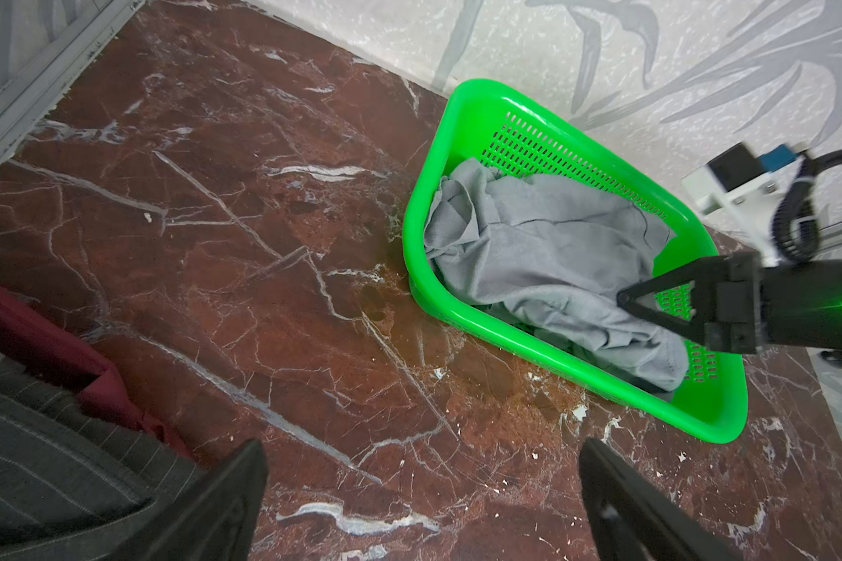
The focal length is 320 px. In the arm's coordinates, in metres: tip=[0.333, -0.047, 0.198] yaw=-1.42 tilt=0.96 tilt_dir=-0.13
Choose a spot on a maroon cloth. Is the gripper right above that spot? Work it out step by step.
Maroon cloth: at (46, 348)
Going straight down, the gripper lands at: (333, 448)
Gap right in the picture ≈ -0.171 m
Gap up in the picture ≈ 0.051 m
Picture right, in the arm's axes = (cos(yaw), sin(yaw)) = (cos(-1.42), sin(-1.42)) = (0.150, -0.989)
Picture up, in the arm's axes = (-sin(yaw), cos(yaw)) = (0.989, 0.150)
Move = gap right · picture right + gap up · picture up = -0.171 · (0.150, -0.989) + 0.051 · (0.989, 0.150) = (0.025, 0.177) m
New position = tip + move = (0.333, -0.047) + (0.025, 0.177) = (0.358, 0.130) m
Length of the move = √(0.025² + 0.177²) = 0.179 m
Lined up (within 0.02 m)? 0.179 ≥ 0.02, so no
